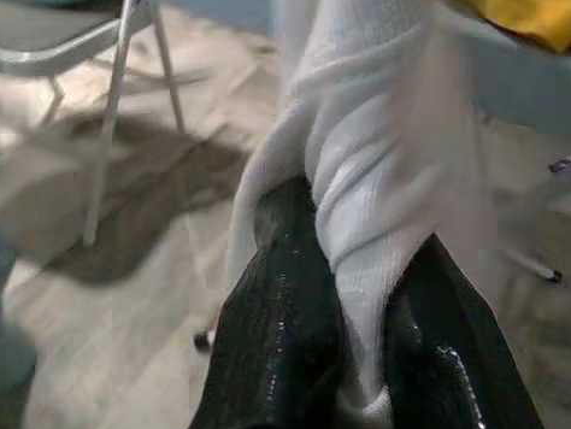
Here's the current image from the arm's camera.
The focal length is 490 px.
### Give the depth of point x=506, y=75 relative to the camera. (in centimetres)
Looks like 24.7 cm.

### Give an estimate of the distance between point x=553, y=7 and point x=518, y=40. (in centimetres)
It's about 2.1 cm.

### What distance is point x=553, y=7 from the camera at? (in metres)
About 0.228 m.

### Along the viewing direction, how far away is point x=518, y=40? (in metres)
Roughly 0.241 m.

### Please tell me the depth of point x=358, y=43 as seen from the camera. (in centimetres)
Around 6.3 cm.

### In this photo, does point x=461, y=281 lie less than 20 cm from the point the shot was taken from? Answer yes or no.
Yes

